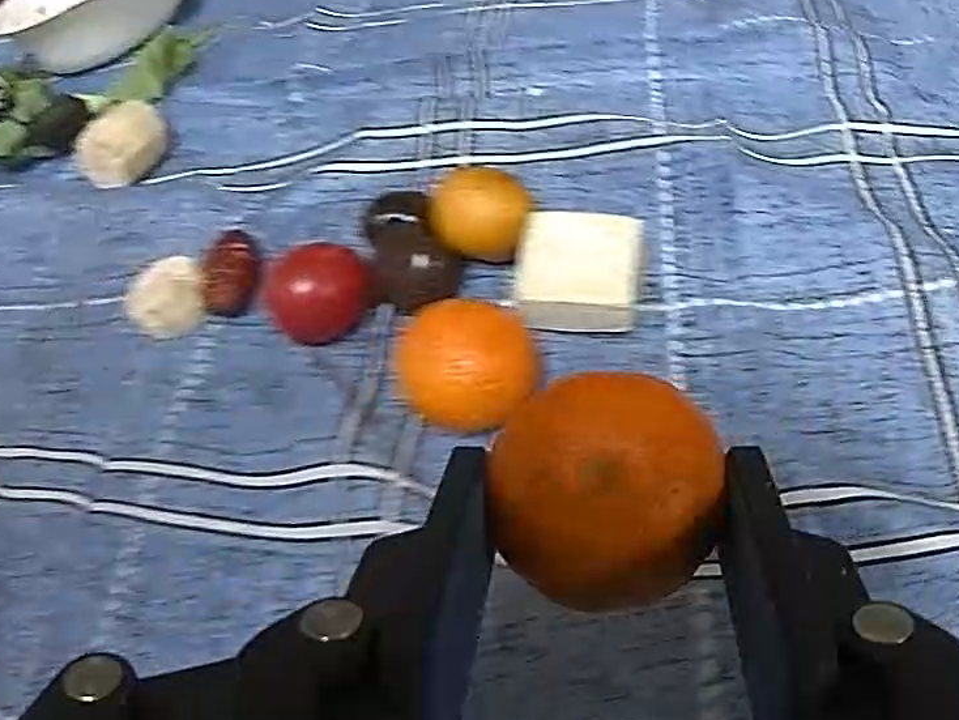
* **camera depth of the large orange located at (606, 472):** 99 mm.
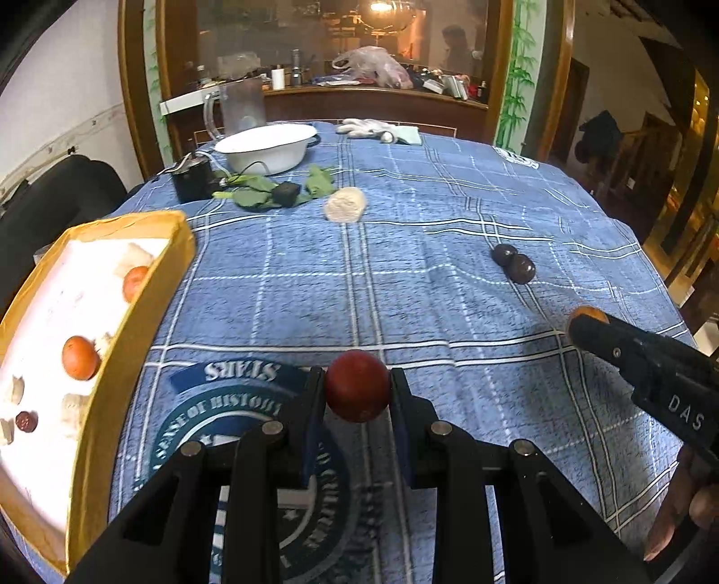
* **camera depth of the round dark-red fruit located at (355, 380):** 103 mm.
